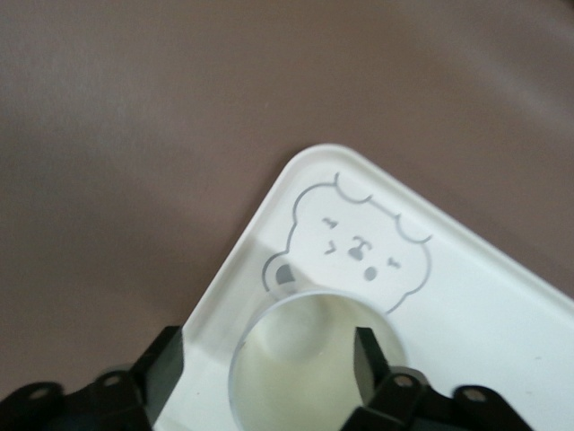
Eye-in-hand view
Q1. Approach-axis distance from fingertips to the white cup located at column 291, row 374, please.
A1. roughly 0.042 m

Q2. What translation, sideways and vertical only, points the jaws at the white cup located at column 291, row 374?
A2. 0.012 m to the right / 0.035 m down

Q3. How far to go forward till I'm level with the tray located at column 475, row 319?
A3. roughly 0.069 m

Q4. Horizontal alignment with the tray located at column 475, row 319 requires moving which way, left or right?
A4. right

